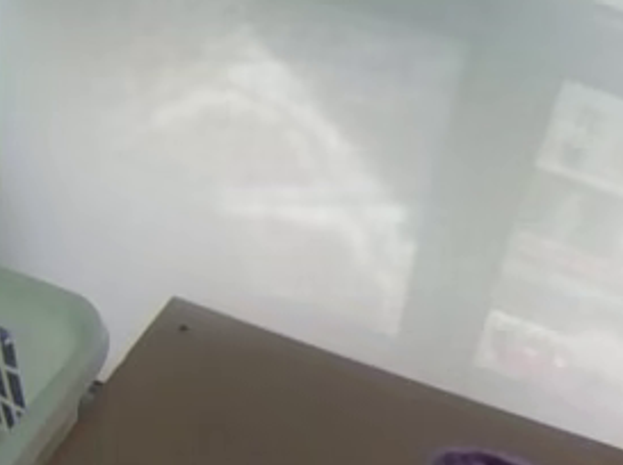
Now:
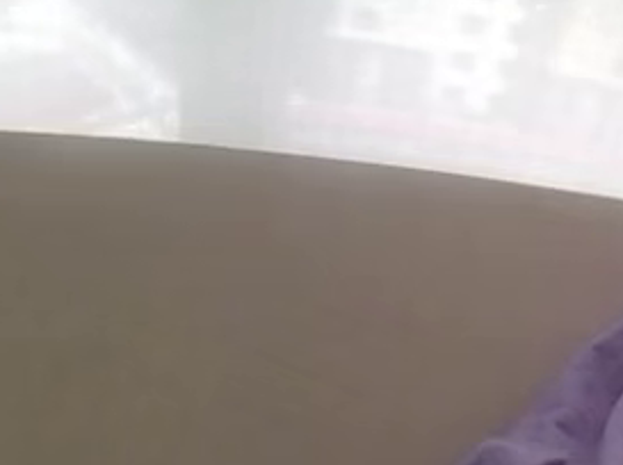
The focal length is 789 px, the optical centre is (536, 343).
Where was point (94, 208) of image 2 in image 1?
[316, 429]
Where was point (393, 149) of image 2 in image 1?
[613, 376]
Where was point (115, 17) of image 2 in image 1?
[355, 182]
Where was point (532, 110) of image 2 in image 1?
out of view
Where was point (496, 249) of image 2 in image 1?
out of view
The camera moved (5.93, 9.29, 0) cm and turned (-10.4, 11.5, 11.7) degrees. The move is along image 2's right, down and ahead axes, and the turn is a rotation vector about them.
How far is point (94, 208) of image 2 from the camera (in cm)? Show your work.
Same point in image 1: (316, 429)
Lens distortion: too large to triangulate
Estimated depth: about 44.0 cm
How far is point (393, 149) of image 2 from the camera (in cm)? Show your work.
Same point in image 1: (613, 376)
Lens distortion: too large to triangulate
Estimated depth: about 81.1 cm
